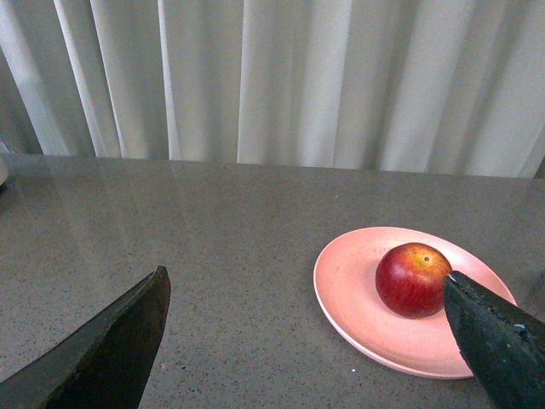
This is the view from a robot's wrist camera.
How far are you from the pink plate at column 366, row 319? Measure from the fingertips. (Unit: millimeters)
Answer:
Around 311 millimeters, I'd say.
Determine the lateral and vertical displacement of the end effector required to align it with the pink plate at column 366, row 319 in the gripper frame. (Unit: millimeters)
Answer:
Go 97 millimeters to the right and 227 millimeters down.
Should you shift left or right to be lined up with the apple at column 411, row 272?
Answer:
Hmm, right.
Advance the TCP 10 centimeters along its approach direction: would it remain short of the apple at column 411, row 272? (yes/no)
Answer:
yes
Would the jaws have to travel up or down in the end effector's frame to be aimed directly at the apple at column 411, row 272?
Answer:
In the gripper's own frame, pointing straight at the apple at column 411, row 272 requires the gripper to move down.
